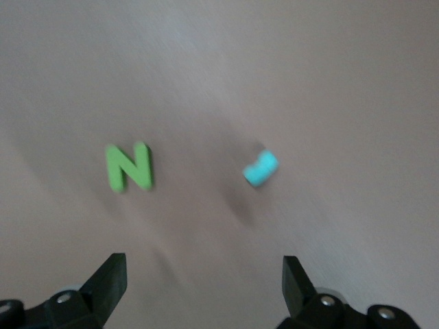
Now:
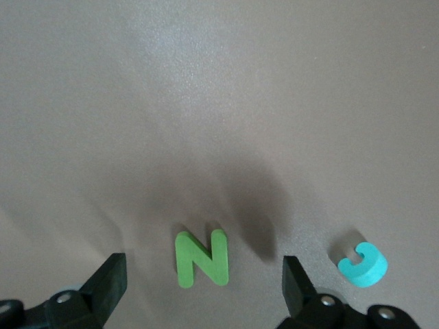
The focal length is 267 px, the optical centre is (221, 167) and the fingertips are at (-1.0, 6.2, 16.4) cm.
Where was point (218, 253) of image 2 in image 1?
[141, 161]
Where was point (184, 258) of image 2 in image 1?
[113, 163]
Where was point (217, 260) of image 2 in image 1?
[141, 168]
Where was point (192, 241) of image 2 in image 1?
[119, 151]
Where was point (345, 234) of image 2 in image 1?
[251, 146]
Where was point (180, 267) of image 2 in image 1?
[110, 172]
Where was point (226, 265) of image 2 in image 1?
[148, 171]
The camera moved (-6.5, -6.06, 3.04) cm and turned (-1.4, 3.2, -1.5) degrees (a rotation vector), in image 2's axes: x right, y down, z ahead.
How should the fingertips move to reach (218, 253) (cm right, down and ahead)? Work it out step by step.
Match in image 1: (141, 161)
Lens distortion: small
Without the rotation = (141, 161) rotated by (1.4, -3.2, 1.5) degrees = (125, 152)
Shift in y = 152 - 253 = -101 px
Pixels from centre = 152 - 167 = -15 px
Depth = (focal length · move down - pixels from centre · move ahead) / shift = (267 · (-6.06) - (-15) · 3.04) / (-101) = (-1618.02 - (-45.6)) / (-101) = -1572.42 / (-101) = 15.6 cm
Right of the camera = (x - centre x) · depth / focal length = (218 - 221) · 15.6 / 267 = -0.2 cm
Down from the camera = (y - centre y) · depth / focal length = (253 - 167) · 15.6 / 267 = 5.0 cm
Offset = (right, down, depth) - fingertips = (-0.2, 5.0, 15.6) - (-1.0, 6.2, 16.4) = (0.8, -1.2, -0.8) cm
Between the fingers? maybe
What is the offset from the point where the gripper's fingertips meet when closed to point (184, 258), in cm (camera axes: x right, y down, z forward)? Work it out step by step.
Match in image 1: (113, 163)
Lens distortion: small
Without the rotation = (113, 163) rotated by (1.4, -3.2, 1.5) degrees = (95, 153)
Shift in y = 153 - 258 = -105 px
Pixels from centre = 153 - 167 = -14 px
Depth = (focal length · move down - pixels from centre · move ahead) / shift = (267 · (-6.06) - (-14) · 3.04) / (-105) = (-1618.02 - (-42.56)) / (-105) = -1575.46 / (-105) = 15.0 cm
Right of the camera = (x - centre x) · depth / focal length = (184 - 221) · 15.0 / 267 = -2.1 cm
Down from the camera = (y - centre y) · depth / focal length = (258 - 167) · 15.0 / 267 = 5.1 cm
Offset = (right, down, depth) - fingertips = (-2.1, 5.1, 15.0) - (-1.0, 6.2, 16.4) = (-1.1, -1.1, -1.4) cm
Between the fingers? maybe
